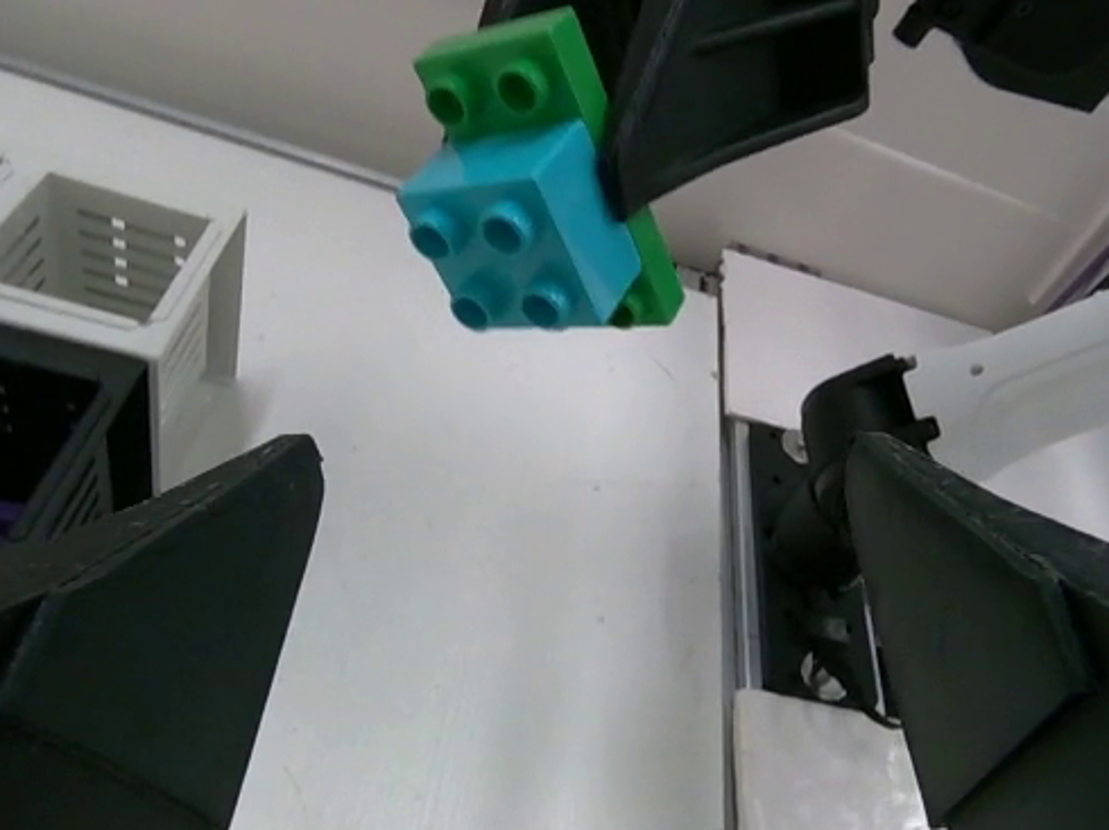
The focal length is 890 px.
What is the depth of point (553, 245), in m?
0.15
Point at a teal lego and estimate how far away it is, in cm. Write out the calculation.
Position in the image: (517, 229)
Edges: (482, 140), (558, 329)
Span in the image = √((558 − 482)² + (329 − 140)²) = 204 px
Real span ≈ 3.6 cm
Distance from the camera = focal length × real span ÷ span in the image = 890 × 3.6 ÷ 204 = 15.7 cm
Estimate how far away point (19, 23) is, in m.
0.67
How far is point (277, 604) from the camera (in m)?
0.13
